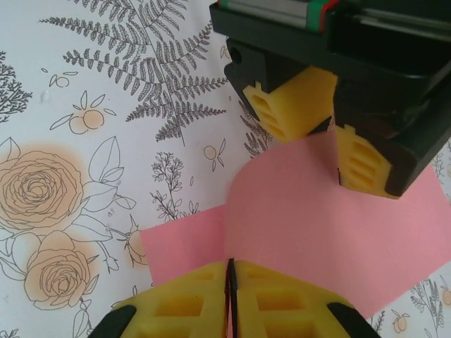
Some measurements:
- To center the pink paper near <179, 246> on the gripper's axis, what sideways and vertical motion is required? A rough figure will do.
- 3 cm left, 3 cm down
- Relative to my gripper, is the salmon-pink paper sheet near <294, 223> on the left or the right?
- Right
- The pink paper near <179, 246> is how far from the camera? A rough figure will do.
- Around 15 cm
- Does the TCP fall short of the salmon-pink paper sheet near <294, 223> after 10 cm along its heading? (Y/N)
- N
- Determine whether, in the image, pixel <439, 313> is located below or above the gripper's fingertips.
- Below
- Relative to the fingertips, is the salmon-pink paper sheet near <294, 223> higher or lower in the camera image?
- Higher
